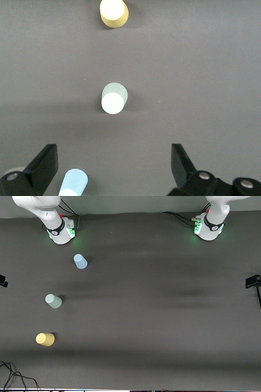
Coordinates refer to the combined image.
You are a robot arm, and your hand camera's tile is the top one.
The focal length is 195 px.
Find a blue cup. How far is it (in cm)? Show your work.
Location: (72, 185)
Edges: (61, 183), (84, 190)
Size in pixels = √((84 − 61)² + (190 − 183)²) = 24 px
Real size ≈ 6.9 cm
Distance = focal length × real size ÷ size in pixels = 195 × 6.9 ÷ 24 = 56.1 cm
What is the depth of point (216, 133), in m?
0.586
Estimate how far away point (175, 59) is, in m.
0.548
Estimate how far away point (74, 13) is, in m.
0.532
